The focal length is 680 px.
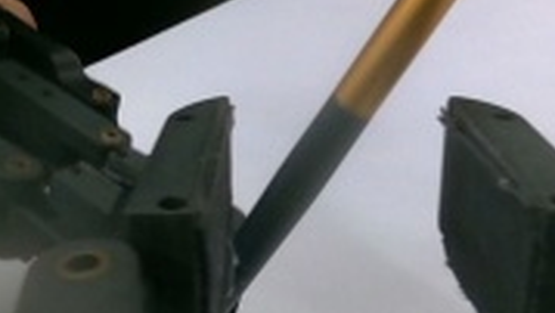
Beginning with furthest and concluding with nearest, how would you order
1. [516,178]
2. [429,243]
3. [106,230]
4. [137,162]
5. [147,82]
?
[147,82], [429,243], [137,162], [106,230], [516,178]

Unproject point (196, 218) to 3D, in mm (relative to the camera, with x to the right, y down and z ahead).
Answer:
(-9, 7, 74)

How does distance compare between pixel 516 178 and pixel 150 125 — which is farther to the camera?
pixel 150 125

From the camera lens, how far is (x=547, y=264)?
7.1cm

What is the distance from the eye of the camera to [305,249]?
304mm

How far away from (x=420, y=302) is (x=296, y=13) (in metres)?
0.297

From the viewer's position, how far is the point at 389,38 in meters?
0.094

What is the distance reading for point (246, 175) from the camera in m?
0.359

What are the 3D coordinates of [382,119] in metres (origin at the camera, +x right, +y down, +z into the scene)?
(0.058, -0.021, 0.370)

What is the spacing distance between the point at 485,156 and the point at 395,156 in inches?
10.32

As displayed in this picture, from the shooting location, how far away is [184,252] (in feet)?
0.246

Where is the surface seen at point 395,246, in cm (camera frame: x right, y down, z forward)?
(5.1, 3.8, 29.4)

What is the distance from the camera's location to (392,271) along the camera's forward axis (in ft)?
0.927

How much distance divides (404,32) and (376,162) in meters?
0.252

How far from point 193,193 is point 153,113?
14.42 inches

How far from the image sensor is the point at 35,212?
0.131 metres

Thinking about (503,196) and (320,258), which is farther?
(320,258)

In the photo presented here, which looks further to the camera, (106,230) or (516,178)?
(106,230)

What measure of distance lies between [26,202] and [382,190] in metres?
0.217

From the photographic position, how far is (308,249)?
0.304 meters

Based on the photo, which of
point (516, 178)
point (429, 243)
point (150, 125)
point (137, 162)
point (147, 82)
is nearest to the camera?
point (516, 178)

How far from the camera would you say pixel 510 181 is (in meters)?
0.076
